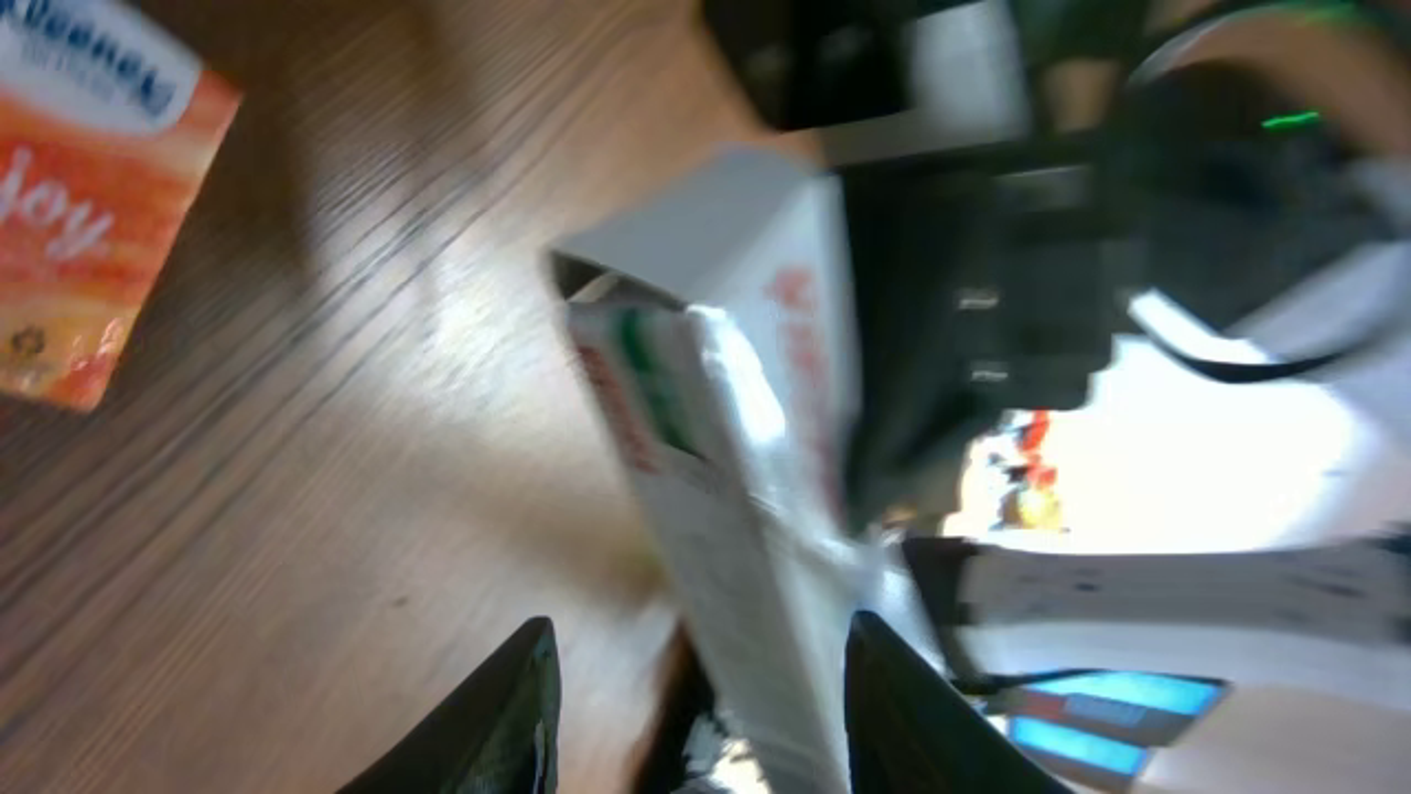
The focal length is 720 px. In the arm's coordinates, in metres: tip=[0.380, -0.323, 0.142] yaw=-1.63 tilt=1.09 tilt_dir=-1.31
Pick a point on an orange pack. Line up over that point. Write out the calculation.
Orange pack: at (115, 106)
Spot straight below the gripper: (138, 480)
Error right in the picture: about -0.007 m
Error up in the picture: about 0.080 m
Picture right, in the arm's axes = (cos(yaw), sin(yaw)) = (cos(-1.63), sin(-1.63)) = (-0.059, -0.998)
Picture up, in the arm's axes = (-sin(yaw), cos(yaw)) = (0.998, -0.059)
Move = error right * picture right + error up * picture up = -0.007 * (-0.059, -0.998) + 0.080 * (0.998, -0.059) = (0.080, 0.002) m
Goal = tip + move = (0.380, -0.323) + (0.080, 0.002) = (0.460, -0.321) m
Distance to move = sqrt(0.080^2 + 0.002^2) = 0.080 m
Lined up to begin with (within 0.02 m)? 0.080 >= 0.02, so no
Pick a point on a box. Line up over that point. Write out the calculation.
Box: at (702, 285)
Spot straight below the gripper: (138, 480)
Error right in the picture: about 0.005 m
Error up in the picture: about 0.047 m
Picture right, in the arm's axes = (cos(yaw), sin(yaw)) = (cos(-1.63), sin(-1.63)) = (-0.059, -0.998)
Picture up, in the arm's axes = (-sin(yaw), cos(yaw)) = (0.998, -0.059)
Move = error right * picture right + error up * picture up = 0.005 * (-0.059, -0.998) + 0.047 * (0.998, -0.059) = (0.047, -0.008) m
Goal = tip + move = (0.380, -0.323) + (0.047, -0.008) = (0.427, -0.331) m
Distance to move = sqrt(0.047^2 + (-0.008)^2) = 0.048 m
Lined up to begin with (within 0.02 m)? 0.048 >= 0.02, so no
